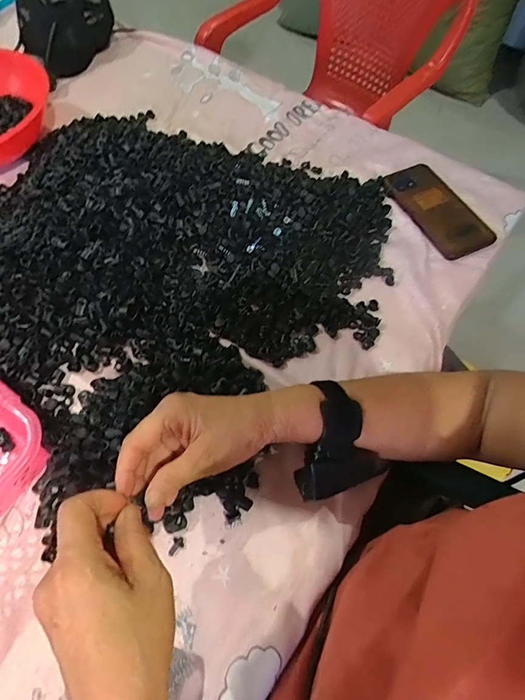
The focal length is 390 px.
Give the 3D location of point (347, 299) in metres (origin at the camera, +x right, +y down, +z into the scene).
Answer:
(0.102, -0.061, 0.474)

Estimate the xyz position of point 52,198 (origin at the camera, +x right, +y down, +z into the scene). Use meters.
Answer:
(-0.265, -0.191, 0.496)

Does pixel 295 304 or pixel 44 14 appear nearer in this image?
pixel 295 304

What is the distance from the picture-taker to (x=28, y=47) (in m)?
0.71

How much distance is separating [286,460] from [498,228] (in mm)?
417

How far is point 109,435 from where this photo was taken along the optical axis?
0.38 meters

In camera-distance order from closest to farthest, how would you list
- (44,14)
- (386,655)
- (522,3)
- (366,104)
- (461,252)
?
(386,655)
(461,252)
(44,14)
(366,104)
(522,3)

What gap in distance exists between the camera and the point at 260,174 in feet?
1.70

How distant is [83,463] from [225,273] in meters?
0.26

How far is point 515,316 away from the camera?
1106mm

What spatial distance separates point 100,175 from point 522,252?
3.369 ft

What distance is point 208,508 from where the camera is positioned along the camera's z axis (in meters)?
0.38

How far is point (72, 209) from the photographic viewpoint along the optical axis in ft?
1.56

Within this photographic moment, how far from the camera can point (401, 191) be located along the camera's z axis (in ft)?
1.78

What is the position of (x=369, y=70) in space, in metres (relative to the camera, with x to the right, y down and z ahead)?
(0.250, -0.652, 0.917)

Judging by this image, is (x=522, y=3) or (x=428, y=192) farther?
(x=522, y=3)

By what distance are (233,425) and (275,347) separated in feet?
0.50

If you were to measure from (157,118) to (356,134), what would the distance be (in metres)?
0.33

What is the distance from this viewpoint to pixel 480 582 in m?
0.24

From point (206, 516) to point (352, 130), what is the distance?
60.2 centimetres

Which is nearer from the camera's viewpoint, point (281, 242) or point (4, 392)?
point (4, 392)

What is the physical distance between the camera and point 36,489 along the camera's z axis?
384mm

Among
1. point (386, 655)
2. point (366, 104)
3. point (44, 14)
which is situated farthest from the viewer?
point (366, 104)
